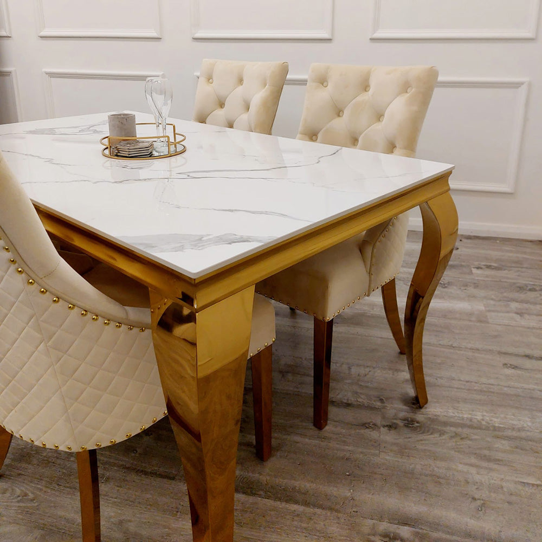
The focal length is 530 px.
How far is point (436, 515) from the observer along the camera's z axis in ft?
4.16

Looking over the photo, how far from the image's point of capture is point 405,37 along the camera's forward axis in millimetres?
2828

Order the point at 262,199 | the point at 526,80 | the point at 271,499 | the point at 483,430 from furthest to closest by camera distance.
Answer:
the point at 526,80 → the point at 483,430 → the point at 271,499 → the point at 262,199

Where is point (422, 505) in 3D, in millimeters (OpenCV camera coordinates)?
(370, 573, 1295)

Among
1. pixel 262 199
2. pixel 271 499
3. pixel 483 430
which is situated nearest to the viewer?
pixel 262 199

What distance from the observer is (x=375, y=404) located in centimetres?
167

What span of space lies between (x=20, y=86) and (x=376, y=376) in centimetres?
334

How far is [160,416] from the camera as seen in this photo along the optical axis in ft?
3.48

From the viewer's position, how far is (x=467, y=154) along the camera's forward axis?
296cm

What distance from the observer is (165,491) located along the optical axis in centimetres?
134

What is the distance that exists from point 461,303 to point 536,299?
0.34m

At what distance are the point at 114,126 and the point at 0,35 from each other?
9.23 feet

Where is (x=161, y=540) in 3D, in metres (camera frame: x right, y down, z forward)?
(-0.25, 0.61, 1.21)

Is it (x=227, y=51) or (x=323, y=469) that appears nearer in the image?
(x=323, y=469)

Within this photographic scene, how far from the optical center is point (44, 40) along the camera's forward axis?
359cm

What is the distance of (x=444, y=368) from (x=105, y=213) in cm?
132

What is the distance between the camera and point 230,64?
2195mm

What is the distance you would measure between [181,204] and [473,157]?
2.35 metres

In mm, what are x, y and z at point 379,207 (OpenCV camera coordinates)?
(236, -138, 1157)

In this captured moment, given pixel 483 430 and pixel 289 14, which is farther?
pixel 289 14

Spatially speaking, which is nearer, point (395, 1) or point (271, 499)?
point (271, 499)

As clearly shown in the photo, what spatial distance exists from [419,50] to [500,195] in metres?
0.92

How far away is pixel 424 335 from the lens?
2.05 m
